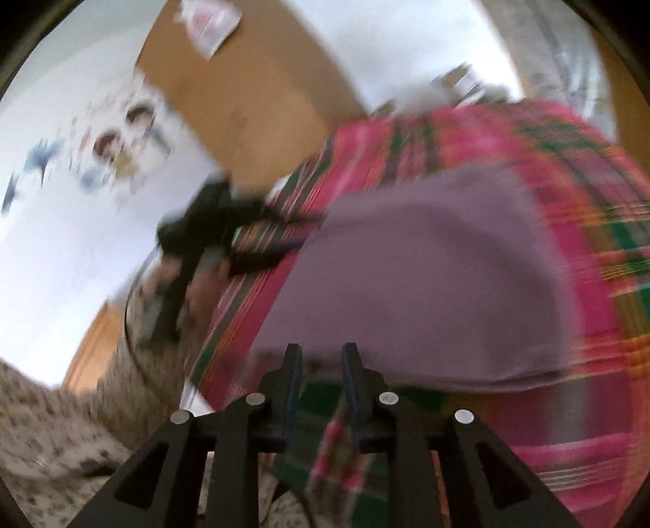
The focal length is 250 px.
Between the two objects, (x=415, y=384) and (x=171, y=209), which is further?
(x=171, y=209)

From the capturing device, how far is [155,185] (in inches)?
45.76

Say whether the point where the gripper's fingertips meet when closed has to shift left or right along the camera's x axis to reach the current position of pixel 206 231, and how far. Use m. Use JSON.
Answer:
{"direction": "left", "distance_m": 0.114}

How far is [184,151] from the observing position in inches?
49.22

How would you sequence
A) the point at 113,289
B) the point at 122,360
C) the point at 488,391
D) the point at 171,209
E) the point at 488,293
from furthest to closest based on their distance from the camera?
1. the point at 171,209
2. the point at 113,289
3. the point at 122,360
4. the point at 488,293
5. the point at 488,391

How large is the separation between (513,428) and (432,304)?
10.3cm

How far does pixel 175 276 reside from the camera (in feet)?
0.698

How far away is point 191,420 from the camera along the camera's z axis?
0.066m

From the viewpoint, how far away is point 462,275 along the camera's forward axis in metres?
0.165

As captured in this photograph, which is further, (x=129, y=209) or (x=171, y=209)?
(x=171, y=209)

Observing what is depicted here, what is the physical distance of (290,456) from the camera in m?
0.159

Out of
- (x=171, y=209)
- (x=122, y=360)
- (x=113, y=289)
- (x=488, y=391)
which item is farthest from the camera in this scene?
(x=171, y=209)

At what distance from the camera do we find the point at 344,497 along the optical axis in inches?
4.57

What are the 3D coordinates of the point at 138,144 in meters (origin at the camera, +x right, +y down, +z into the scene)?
(-1.137, -0.871, 1.044)

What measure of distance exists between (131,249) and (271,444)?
144.8 cm

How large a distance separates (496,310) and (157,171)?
5.522ft

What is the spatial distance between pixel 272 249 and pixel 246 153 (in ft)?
3.654

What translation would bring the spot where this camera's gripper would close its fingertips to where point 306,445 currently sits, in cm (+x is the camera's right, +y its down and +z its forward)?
(-1.3, 8.4, 3.1)

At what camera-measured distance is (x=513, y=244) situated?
0.153m

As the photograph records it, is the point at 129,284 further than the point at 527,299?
Yes

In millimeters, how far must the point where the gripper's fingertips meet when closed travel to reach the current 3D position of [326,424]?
76

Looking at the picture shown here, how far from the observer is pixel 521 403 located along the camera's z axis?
97 millimetres

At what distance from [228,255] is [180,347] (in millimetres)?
107

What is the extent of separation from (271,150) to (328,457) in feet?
4.010

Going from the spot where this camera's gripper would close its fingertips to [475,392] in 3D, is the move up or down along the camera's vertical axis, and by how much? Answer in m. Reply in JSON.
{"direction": "down", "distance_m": 0.029}

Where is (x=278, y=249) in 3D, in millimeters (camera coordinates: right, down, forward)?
(-48, -39, 267)

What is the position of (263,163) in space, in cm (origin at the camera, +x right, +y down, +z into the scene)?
(-29.4, -62.0, 113.3)
